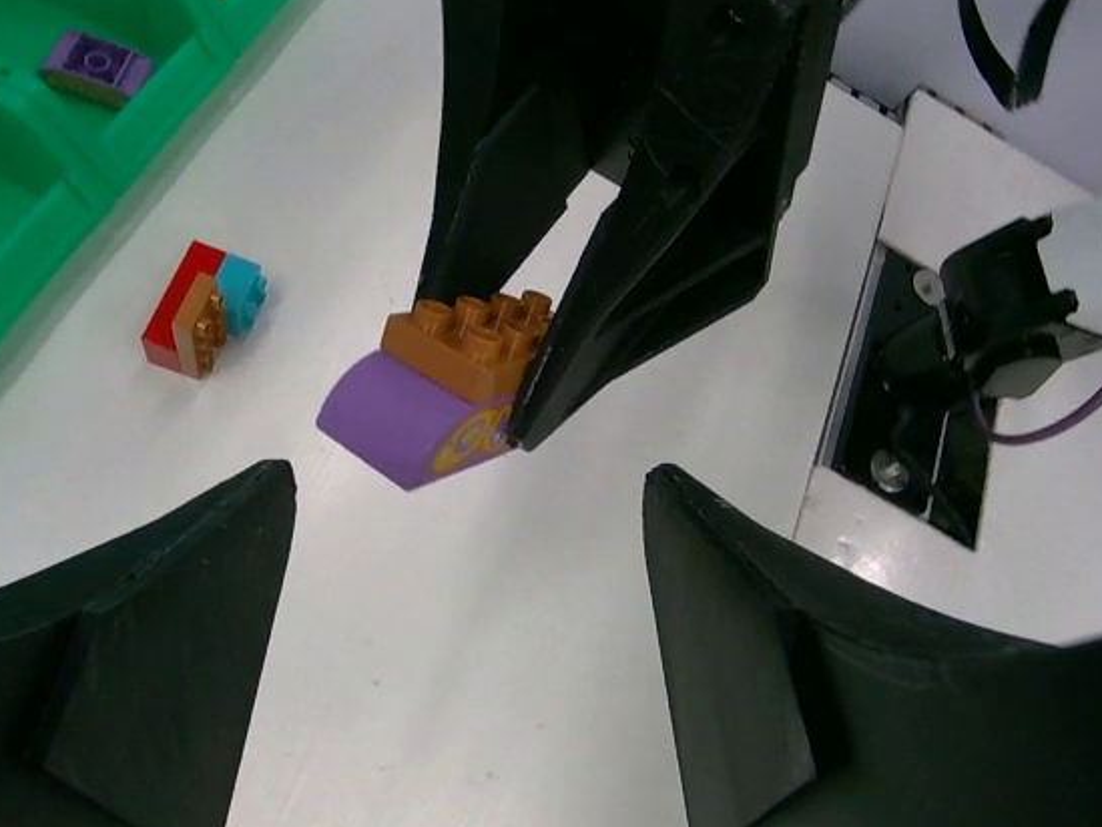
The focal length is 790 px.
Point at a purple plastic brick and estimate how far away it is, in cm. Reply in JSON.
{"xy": [416, 432], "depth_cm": 17.5}
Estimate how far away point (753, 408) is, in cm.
51.5
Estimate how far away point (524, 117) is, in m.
0.188
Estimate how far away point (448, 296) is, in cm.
20.5
